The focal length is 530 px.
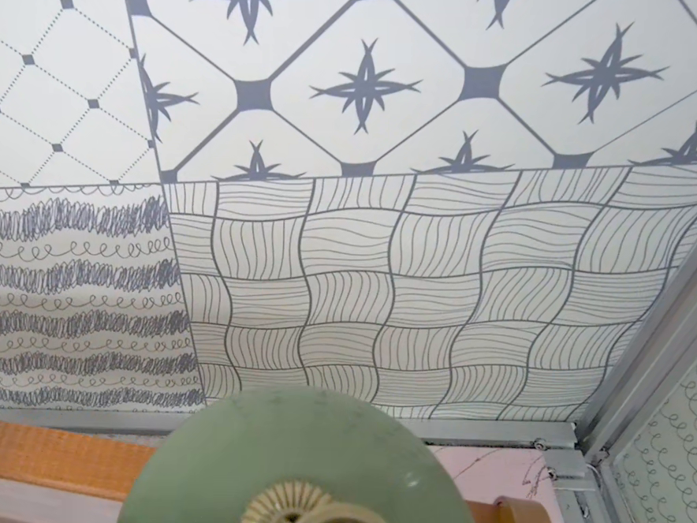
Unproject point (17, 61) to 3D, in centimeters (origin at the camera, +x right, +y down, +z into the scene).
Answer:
(-20.5, -11.6, 30.7)

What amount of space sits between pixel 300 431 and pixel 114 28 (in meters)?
0.285

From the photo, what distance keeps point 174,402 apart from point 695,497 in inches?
18.04

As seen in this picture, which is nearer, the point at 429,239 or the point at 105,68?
the point at 105,68

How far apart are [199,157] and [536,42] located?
0.680 ft

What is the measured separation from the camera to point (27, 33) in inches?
11.75

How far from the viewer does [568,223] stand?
16.74 inches

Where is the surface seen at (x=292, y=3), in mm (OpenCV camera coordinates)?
(-35, -132, 312)

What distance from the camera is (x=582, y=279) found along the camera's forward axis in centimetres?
46.1

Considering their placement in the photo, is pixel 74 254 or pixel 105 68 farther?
pixel 74 254

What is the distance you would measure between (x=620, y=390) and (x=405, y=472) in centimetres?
47.8

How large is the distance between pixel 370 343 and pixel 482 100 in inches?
8.38

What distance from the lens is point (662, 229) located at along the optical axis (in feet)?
1.435

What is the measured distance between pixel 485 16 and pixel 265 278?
0.218 metres

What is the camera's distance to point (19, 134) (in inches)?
13.13

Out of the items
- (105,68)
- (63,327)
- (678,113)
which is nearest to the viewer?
(105,68)

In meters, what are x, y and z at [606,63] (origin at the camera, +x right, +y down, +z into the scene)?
(0.139, -0.101, 0.355)

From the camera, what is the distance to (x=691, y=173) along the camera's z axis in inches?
16.11

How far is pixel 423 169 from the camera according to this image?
1.263 ft

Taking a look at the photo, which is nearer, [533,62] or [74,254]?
[533,62]

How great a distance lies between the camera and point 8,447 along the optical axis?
0.587 feet

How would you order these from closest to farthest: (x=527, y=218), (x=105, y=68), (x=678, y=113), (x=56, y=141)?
1. (x=105, y=68)
2. (x=56, y=141)
3. (x=678, y=113)
4. (x=527, y=218)

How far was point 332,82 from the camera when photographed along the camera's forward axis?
340mm
